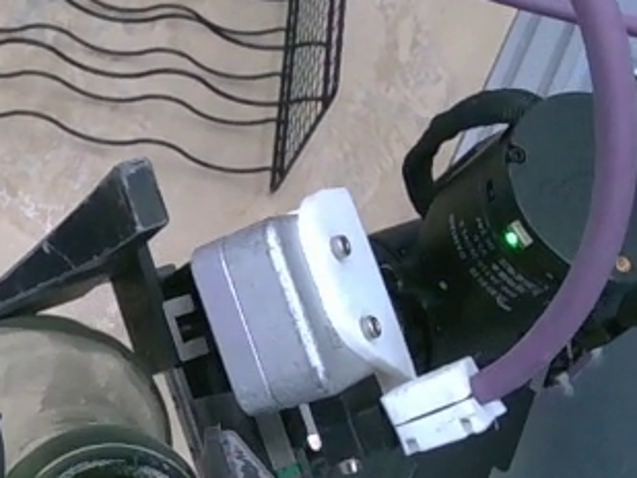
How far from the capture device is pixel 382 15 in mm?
765

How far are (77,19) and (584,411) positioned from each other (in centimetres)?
47.8

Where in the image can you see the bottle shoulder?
(23,392)

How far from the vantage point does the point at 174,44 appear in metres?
0.689

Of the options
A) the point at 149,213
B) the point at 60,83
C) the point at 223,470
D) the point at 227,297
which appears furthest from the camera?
the point at 60,83

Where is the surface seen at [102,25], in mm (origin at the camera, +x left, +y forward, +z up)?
(168, 675, 165)

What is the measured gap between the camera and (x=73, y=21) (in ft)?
2.191

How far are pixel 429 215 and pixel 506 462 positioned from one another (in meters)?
0.408

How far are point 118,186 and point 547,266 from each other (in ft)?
0.391

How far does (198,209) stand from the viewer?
648 mm

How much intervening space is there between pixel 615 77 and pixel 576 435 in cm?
51.3

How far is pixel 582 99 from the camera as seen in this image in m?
0.265

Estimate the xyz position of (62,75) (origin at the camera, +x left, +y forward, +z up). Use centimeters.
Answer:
(19.2, 65.0, 12.3)

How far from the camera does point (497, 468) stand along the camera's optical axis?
0.646 m

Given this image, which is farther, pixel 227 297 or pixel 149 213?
pixel 149 213

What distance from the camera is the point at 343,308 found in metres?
0.199

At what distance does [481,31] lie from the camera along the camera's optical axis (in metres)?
0.792
